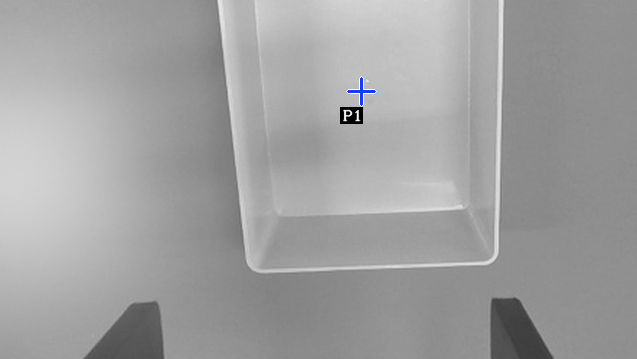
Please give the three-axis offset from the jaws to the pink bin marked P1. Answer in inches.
0.5 in to the right, 1.0 in up, 17.0 in forward
